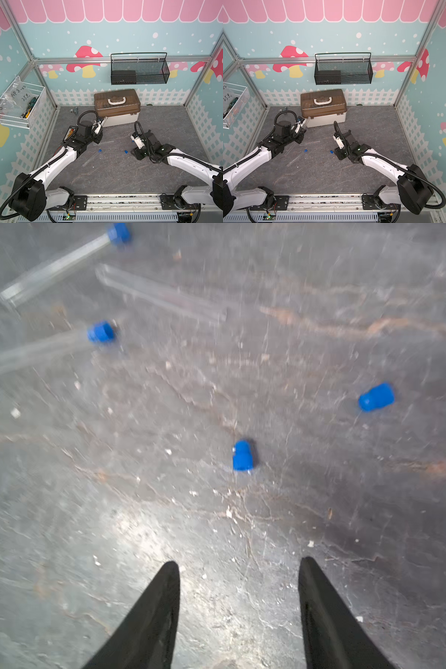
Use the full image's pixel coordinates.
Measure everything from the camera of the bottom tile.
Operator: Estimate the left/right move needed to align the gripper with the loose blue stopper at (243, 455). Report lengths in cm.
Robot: 0.4 cm right
